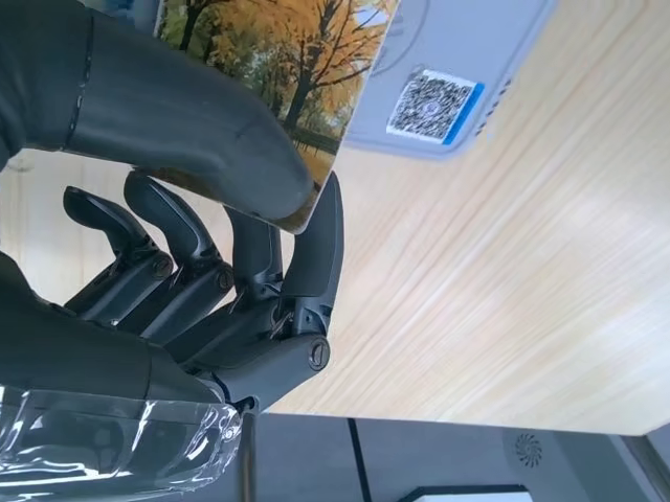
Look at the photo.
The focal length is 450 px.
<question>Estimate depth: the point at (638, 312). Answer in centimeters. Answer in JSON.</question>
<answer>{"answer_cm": 32.5}</answer>
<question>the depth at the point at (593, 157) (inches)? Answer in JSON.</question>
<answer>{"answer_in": 8.4}</answer>
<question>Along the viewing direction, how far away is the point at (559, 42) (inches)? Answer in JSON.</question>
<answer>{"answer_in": 6.6}</answer>
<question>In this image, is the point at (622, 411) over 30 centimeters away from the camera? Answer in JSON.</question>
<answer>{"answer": true}</answer>
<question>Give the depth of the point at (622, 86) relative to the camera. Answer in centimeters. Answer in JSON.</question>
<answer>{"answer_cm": 18.7}</answer>
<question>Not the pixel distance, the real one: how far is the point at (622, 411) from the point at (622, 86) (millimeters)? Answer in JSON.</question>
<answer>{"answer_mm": 402}</answer>
